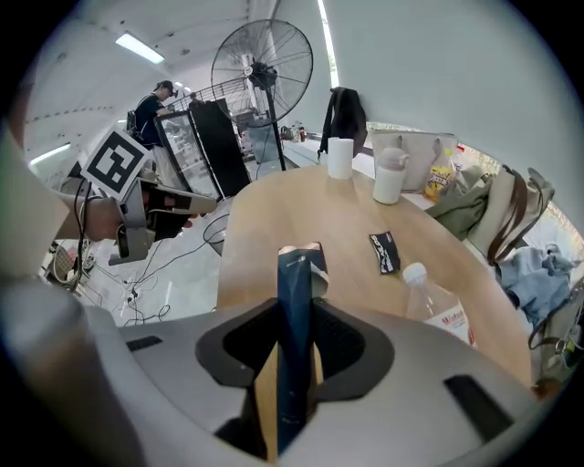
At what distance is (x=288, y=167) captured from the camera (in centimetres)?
203.6

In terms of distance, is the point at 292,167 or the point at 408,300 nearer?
the point at 408,300

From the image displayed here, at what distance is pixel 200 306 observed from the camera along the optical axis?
639 mm

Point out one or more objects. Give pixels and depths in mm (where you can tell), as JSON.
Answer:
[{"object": "clear plastic bottle", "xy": [440, 307]}, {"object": "dark blue flat box", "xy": [296, 274], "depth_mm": 104}, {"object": "black wrapper", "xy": [384, 252], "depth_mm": 218}]

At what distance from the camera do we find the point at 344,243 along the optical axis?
25.6 centimetres

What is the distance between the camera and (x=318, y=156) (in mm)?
1056

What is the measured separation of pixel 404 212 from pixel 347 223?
16.4 centimetres

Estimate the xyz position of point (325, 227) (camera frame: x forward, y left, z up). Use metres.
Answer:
(0.297, -0.066, 0.011)

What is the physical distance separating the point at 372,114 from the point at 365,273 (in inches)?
37.18

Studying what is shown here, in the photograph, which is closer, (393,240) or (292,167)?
(393,240)

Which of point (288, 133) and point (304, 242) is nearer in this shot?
point (304, 242)

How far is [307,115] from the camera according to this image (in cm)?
132.0

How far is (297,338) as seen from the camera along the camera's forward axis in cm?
8.8

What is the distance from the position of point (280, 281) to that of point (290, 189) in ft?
1.310

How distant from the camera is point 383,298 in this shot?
17.0cm

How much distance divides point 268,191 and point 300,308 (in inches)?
17.47

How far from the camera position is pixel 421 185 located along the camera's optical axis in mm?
425

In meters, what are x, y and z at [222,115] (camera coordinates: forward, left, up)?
(1.005, 0.702, 1.134)
